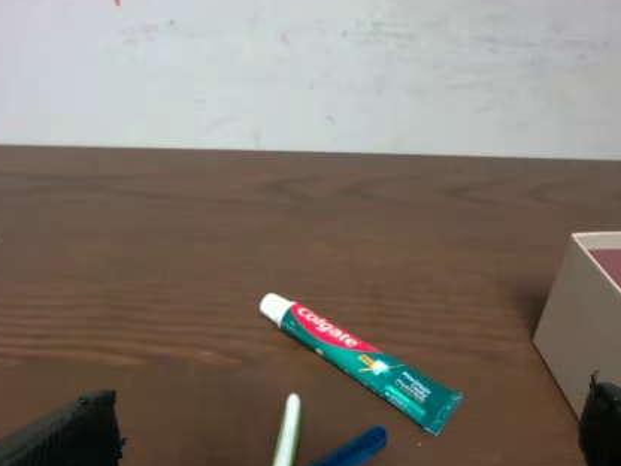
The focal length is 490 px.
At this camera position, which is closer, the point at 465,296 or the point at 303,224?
the point at 465,296

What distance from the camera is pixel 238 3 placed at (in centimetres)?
52.0

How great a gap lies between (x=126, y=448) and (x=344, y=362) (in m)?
0.131

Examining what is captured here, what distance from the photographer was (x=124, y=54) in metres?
0.550

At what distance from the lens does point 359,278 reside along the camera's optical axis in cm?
39.4

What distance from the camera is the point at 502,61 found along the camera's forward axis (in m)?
0.548

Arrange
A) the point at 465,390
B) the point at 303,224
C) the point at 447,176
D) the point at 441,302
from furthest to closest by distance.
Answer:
the point at 447,176 > the point at 303,224 > the point at 441,302 > the point at 465,390

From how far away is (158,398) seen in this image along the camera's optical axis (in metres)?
0.294

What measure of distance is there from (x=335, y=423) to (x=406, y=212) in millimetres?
259

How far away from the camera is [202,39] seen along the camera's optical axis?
54.0cm

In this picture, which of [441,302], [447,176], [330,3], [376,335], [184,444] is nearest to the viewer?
[184,444]

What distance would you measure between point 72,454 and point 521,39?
0.589 metres

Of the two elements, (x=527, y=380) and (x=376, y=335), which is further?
(x=376, y=335)

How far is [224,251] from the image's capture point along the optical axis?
16.75 inches

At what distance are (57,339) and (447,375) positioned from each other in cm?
26.1

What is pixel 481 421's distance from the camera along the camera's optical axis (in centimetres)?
27.7

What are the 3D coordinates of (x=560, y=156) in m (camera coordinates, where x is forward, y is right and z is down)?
(0.610, 0.325, -0.100)

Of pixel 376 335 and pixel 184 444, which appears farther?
pixel 376 335

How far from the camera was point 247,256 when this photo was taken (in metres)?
0.419

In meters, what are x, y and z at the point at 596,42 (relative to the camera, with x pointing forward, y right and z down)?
(0.534, 0.327, -0.218)

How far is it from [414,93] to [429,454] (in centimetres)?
42.6

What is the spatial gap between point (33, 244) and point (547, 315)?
1.367ft

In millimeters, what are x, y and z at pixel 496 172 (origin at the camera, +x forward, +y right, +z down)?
(573, 225, -73)
